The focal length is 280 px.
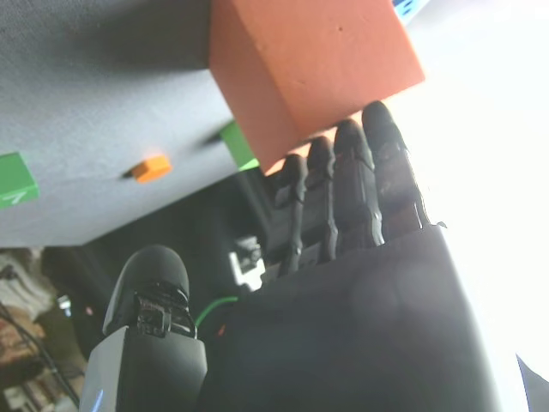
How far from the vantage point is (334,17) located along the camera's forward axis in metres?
0.17

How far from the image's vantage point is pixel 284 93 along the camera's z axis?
6.07 inches

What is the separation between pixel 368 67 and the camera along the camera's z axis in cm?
17.3

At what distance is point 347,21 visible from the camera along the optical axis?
0.17 metres

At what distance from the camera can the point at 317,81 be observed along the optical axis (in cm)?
16.1

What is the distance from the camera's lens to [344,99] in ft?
0.54

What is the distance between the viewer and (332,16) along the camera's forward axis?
0.555 ft

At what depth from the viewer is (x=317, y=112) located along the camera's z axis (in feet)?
0.52

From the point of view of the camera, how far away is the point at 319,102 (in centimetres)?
15.9
